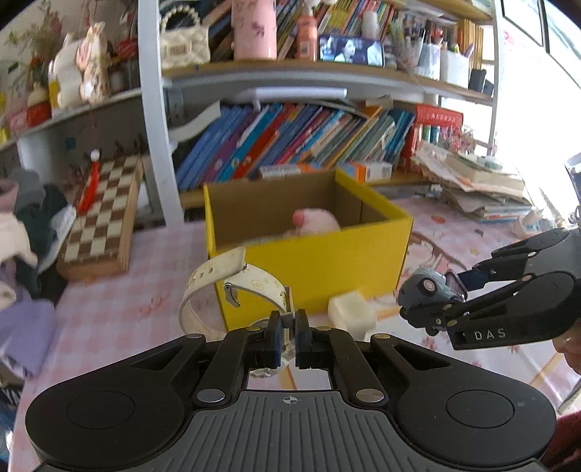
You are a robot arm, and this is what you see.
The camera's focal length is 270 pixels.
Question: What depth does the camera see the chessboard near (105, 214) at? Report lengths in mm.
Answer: 413 millimetres

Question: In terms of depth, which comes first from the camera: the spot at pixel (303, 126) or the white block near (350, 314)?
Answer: the white block near (350, 314)

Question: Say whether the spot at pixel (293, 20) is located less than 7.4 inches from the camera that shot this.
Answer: no

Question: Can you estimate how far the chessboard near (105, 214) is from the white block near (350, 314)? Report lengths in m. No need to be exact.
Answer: 0.45 metres

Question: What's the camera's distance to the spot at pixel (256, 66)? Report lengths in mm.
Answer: 448 millimetres

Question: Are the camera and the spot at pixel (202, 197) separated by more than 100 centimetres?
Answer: no

